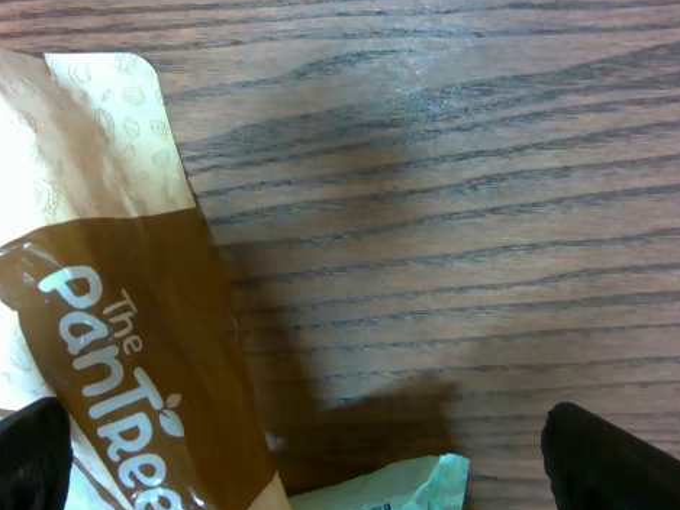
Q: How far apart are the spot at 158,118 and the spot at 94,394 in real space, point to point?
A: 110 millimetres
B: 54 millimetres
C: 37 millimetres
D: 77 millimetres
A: D
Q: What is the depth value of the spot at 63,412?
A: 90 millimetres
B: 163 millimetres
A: A
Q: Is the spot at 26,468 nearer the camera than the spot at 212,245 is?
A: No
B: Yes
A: B
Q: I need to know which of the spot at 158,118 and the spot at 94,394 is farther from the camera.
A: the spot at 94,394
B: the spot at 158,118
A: B
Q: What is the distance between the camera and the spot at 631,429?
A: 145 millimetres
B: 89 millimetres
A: A
